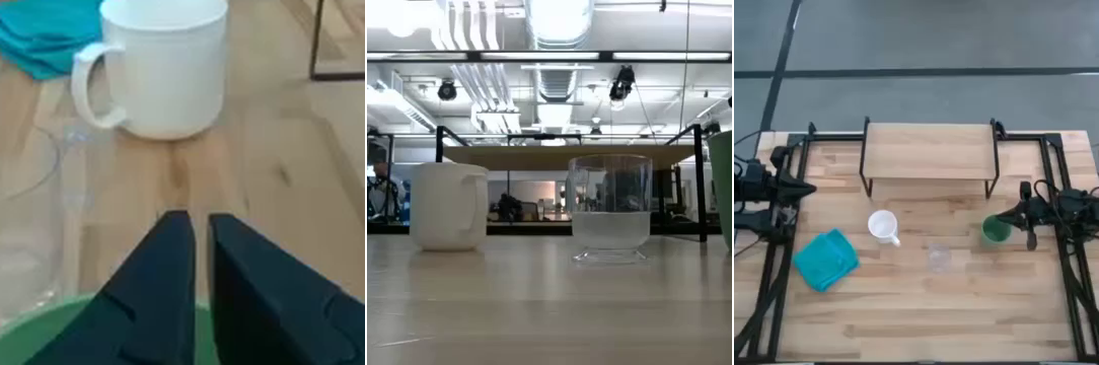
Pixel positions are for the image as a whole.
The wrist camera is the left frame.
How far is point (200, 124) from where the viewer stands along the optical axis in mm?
441

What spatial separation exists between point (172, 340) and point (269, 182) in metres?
0.349

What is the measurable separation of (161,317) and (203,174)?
0.348 m

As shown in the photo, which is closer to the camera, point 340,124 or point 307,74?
point 340,124

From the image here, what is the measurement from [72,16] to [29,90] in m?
0.129

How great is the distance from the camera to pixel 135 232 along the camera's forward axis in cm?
36.9

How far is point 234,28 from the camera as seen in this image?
0.616 meters

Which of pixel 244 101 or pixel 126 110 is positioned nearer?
pixel 126 110

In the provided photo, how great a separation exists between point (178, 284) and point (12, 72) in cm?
49.5

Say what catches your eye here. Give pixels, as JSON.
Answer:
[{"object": "green cup", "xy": [29, 352]}]

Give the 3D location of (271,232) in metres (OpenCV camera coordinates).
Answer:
(0.051, 0.028, 0.370)

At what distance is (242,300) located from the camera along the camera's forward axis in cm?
8.8

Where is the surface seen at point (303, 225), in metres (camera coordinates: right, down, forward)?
(0.071, 0.024, 0.375)

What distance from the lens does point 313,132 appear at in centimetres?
45.7

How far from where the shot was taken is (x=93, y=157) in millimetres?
431

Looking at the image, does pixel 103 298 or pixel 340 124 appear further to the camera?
pixel 340 124

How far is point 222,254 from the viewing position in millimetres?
96

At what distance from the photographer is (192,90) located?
0.417 metres
